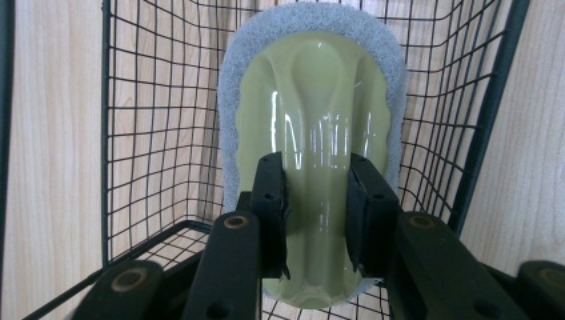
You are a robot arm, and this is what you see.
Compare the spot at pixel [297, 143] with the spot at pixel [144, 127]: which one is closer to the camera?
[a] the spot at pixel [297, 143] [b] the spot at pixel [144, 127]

a

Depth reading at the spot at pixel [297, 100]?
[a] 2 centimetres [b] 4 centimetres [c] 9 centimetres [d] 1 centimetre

c

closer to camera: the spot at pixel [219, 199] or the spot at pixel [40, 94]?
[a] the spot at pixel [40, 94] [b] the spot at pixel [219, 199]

b

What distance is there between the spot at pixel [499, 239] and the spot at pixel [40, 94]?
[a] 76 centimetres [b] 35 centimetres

b

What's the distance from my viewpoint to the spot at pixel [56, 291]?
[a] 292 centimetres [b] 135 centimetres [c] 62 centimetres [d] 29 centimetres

d

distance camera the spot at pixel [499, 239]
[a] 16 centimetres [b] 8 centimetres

a

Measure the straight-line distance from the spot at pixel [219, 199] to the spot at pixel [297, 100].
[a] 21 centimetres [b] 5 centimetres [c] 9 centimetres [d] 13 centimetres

d

